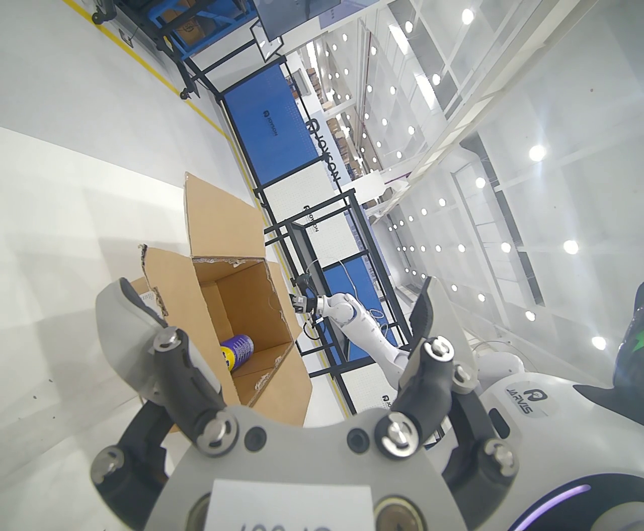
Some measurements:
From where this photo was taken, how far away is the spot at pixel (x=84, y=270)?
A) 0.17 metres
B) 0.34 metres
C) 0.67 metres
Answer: B
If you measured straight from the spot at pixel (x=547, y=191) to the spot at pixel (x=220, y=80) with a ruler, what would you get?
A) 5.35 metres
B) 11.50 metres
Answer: A
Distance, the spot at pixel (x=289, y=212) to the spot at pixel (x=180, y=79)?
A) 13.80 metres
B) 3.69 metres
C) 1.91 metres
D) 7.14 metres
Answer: C
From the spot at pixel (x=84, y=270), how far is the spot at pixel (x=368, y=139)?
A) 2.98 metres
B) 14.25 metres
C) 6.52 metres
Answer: C
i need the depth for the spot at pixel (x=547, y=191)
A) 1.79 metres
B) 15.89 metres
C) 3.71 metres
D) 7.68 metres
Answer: C
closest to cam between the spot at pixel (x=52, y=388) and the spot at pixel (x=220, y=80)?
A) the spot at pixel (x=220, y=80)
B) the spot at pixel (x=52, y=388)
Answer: B
